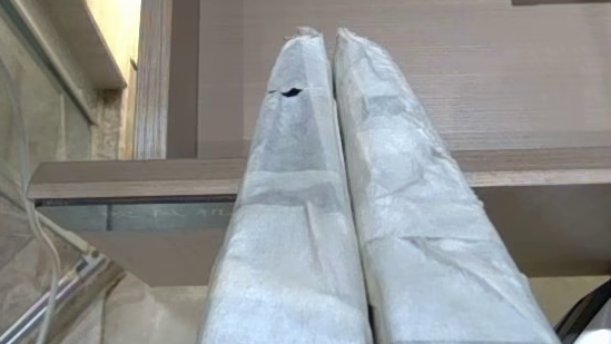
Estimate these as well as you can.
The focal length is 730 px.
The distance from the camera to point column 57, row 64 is 56 cm.
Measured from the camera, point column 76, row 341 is 64 cm away.
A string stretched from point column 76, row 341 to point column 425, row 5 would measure 42 cm.
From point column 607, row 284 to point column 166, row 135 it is 29 cm.
